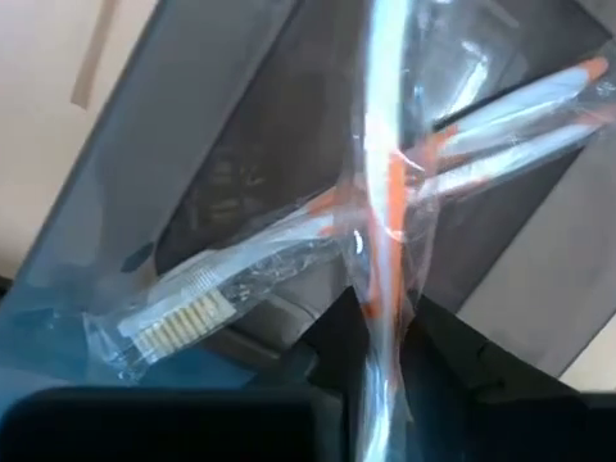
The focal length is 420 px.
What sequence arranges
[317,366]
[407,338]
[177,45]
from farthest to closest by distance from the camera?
[177,45], [407,338], [317,366]

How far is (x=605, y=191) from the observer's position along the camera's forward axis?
0.527ft

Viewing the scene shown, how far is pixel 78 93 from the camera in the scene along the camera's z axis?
147 mm

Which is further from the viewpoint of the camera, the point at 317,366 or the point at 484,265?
the point at 484,265

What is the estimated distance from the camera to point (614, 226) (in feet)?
0.54

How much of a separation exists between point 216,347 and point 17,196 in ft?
0.29

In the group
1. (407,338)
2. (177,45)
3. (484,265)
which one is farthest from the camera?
(484,265)

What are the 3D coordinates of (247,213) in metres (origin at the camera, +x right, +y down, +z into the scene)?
(-0.022, -0.006, 0.159)

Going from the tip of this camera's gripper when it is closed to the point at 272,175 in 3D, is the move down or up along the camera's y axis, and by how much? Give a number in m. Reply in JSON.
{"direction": "up", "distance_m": 0.039}

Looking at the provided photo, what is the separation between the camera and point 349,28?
5.61 inches

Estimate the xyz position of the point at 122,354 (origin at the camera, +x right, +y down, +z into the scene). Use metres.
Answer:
(-0.053, 0.036, 0.124)

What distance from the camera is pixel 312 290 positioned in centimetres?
16.1

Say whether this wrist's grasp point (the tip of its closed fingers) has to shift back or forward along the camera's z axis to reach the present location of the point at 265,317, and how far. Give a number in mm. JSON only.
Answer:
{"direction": "forward", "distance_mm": 58}

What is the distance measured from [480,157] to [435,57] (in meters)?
0.04

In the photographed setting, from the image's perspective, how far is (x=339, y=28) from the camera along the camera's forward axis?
0.467ft

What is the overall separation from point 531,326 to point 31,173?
8.21 inches

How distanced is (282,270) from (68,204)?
84 millimetres

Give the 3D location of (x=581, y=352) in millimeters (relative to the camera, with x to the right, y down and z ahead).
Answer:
(128, 57, 183)

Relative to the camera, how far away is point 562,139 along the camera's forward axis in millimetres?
148

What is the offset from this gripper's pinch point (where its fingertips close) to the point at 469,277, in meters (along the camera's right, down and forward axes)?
(0.049, 0.001, 0.064)

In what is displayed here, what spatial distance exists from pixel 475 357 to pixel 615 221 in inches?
5.71

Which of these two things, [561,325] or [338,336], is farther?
[561,325]

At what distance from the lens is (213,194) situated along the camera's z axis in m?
0.16

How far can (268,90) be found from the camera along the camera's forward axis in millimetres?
148

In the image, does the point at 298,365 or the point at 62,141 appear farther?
the point at 62,141

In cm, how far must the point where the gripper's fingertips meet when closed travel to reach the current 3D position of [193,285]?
5.8

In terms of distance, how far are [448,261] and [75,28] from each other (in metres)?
0.16
